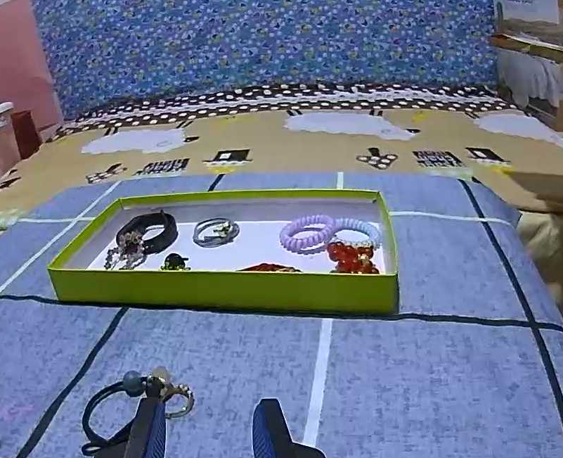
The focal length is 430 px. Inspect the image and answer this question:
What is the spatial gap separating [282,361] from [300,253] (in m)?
0.130

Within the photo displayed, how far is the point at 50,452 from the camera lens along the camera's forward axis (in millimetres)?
193

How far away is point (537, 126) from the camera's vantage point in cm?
109.9

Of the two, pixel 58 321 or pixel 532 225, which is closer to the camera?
pixel 58 321

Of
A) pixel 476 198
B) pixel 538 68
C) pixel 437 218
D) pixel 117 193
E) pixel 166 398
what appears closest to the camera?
pixel 166 398

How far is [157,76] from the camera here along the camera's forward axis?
4.884 ft

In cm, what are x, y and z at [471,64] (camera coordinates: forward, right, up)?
(141.0, 71.1, 62.2)

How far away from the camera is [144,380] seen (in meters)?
0.241

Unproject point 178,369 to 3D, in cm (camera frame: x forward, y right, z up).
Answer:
(25.8, -6.4, -8.9)

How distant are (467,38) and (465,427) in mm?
1533

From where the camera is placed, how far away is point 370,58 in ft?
4.724

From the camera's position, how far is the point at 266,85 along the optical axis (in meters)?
1.501

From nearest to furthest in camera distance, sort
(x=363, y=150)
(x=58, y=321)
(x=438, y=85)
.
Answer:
(x=58, y=321)
(x=363, y=150)
(x=438, y=85)

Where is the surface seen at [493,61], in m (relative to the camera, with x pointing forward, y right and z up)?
(1.391, 0.802, 0.642)

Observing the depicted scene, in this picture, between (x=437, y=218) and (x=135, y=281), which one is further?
(x=437, y=218)

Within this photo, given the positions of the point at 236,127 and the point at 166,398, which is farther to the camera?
the point at 236,127

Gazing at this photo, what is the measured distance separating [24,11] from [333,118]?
126.6 centimetres

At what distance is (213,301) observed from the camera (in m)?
0.309

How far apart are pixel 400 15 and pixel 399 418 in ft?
4.842

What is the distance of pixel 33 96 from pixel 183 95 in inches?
24.77

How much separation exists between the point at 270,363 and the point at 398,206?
258mm

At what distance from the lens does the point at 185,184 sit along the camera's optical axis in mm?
558

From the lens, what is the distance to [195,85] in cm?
150.8
